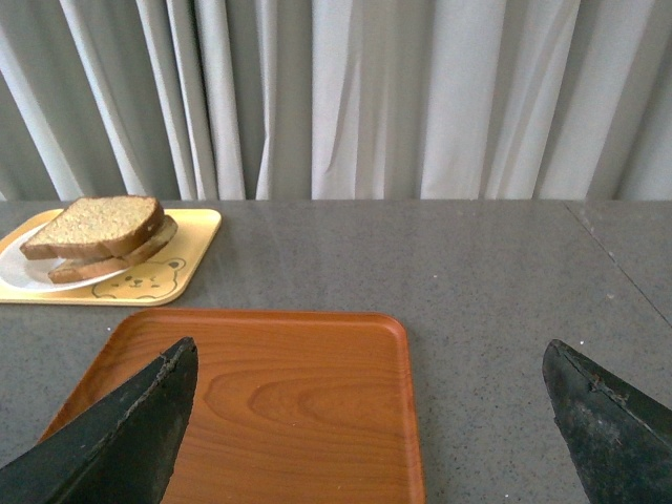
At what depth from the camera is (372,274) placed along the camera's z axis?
53.2cm

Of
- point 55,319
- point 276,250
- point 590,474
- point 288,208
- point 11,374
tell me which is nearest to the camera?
point 590,474

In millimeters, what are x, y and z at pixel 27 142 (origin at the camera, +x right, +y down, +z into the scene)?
(-522, -195, 701)

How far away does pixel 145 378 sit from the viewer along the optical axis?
8.1cm

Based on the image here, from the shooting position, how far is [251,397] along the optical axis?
376 mm

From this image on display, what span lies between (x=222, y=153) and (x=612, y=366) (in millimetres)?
593

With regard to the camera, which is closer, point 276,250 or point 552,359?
point 552,359

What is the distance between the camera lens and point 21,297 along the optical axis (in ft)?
1.658

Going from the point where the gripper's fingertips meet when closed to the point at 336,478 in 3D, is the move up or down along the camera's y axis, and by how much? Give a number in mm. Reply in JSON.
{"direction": "down", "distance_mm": 145}

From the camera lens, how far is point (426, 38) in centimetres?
58.3

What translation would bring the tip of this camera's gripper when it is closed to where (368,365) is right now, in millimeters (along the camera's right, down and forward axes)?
(23, 83, 306)

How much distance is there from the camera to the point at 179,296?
0.502m

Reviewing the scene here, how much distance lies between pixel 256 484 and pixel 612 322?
1.311 ft

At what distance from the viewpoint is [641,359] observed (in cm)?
40.8

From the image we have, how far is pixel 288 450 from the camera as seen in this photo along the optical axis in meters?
0.334

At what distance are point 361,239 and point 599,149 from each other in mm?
386

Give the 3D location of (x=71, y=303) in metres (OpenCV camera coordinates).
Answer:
(-0.317, 0.056, 0.496)

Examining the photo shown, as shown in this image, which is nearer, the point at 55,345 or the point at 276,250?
the point at 55,345

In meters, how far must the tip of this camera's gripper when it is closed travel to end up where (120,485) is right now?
0.056

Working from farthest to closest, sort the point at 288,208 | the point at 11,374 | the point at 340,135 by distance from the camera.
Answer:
the point at 288,208 > the point at 340,135 > the point at 11,374

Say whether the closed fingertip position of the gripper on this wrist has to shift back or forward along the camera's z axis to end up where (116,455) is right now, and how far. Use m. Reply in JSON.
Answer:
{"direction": "back", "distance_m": 0.032}

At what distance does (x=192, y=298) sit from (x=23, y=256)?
0.273m

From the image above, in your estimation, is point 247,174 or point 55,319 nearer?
point 55,319

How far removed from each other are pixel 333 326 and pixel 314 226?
0.225m

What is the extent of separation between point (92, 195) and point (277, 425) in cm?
60.6

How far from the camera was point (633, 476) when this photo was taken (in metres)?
0.073

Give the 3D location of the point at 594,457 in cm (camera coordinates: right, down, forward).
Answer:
(5.1, 3.9, 8.2)
